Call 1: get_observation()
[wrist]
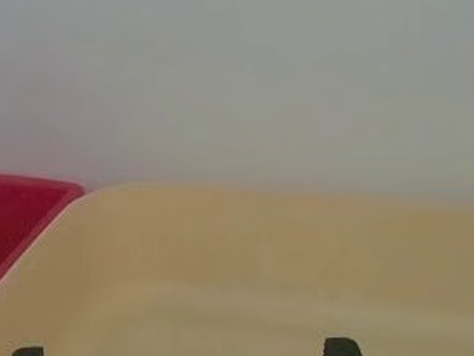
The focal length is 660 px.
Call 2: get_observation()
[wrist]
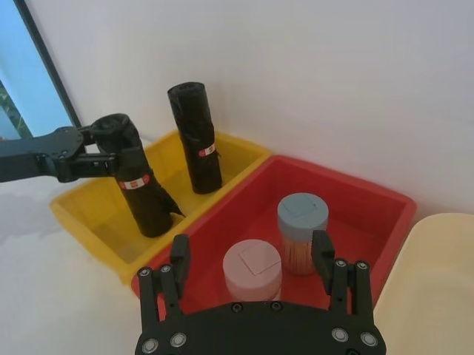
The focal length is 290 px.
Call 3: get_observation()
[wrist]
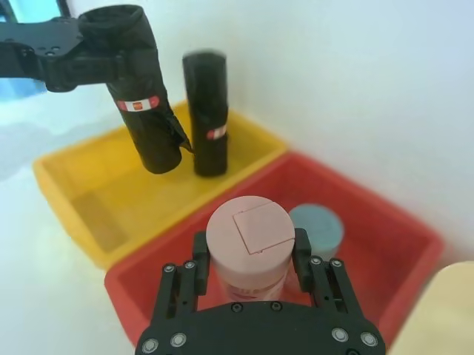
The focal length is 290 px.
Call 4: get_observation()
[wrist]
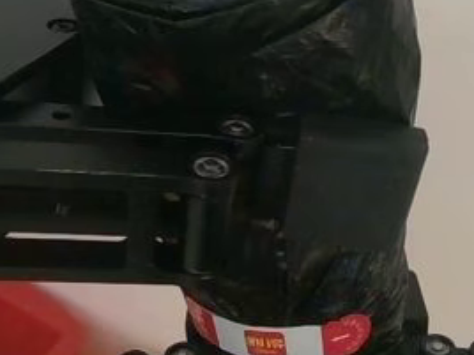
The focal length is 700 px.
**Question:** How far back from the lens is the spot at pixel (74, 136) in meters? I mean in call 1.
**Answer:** 0.439 meters

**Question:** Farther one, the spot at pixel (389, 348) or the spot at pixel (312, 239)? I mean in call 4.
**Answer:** the spot at pixel (389, 348)

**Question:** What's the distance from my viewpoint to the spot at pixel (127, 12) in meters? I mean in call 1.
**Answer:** 0.398 meters

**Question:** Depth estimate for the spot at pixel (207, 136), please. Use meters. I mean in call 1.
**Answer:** 0.421 meters

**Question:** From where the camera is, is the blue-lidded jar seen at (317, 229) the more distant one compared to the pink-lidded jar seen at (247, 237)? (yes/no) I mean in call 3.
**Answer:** yes

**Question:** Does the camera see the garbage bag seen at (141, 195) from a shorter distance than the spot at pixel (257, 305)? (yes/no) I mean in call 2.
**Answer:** no

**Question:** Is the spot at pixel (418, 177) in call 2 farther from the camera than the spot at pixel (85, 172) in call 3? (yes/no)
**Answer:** no

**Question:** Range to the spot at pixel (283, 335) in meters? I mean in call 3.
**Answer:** 0.092 meters

